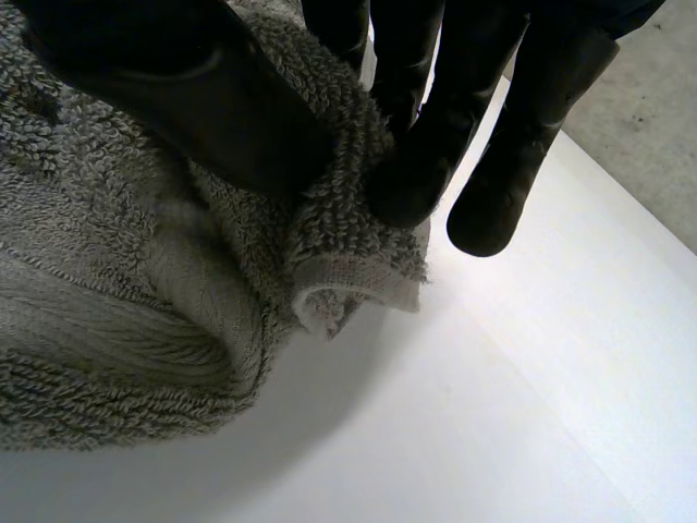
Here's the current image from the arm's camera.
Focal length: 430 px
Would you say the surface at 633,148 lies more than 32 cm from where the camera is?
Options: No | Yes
Yes
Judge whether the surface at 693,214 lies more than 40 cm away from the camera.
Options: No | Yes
Yes
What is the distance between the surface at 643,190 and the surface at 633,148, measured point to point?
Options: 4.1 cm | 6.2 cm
6.2 cm
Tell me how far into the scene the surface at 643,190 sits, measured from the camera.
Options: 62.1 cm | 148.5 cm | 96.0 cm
62.1 cm
